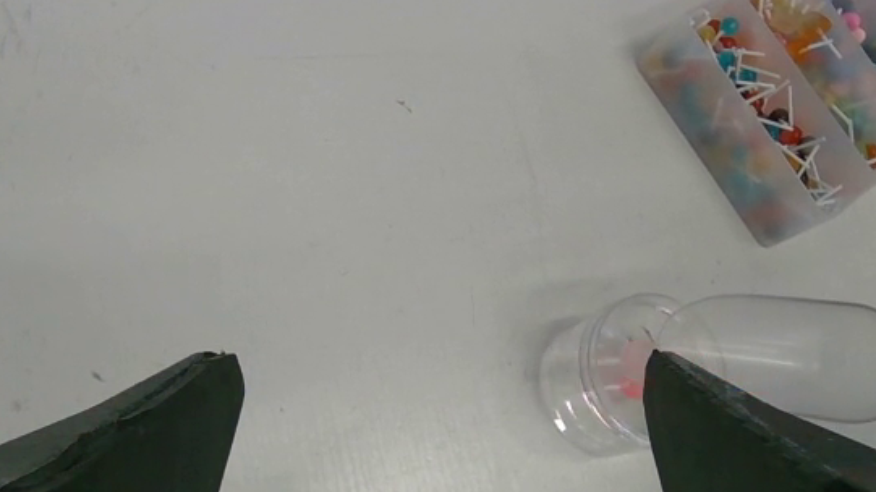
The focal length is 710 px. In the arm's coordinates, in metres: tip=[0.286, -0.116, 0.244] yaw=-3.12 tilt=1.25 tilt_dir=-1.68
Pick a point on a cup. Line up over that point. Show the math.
Cup: at (599, 373)
Going straight down, the gripper lands at: (272, 465)
Error right in the image ≈ 0.177 m
Error up in the image ≈ 0.057 m
Image right, in the arm's axes = (cos(yaw), sin(yaw)) = (cos(-3.12), sin(-3.12)) = (-1.000, -0.022)
Image up, in the arm's axes = (-sin(yaw), cos(yaw)) = (0.022, -1.000)
Move = error right × image right + error up × image up = 0.177 × (-1.000, -0.022) + 0.057 × (0.022, -1.000) = (-0.176, -0.061) m
Target = tip + move = (0.286, -0.116) + (-0.176, -0.061) = (0.110, -0.177) m
Distance to move = √((-0.176)² + (-0.061)²) = 0.186 m
Lined up already (within 0.02 m)? 0.186 ≥ 0.02, so no
